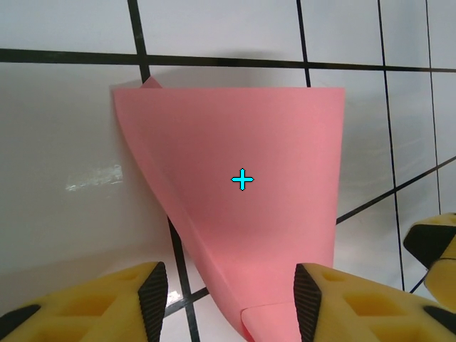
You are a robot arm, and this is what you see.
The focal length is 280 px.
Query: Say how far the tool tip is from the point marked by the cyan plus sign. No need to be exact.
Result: Approx. 0.05 m.
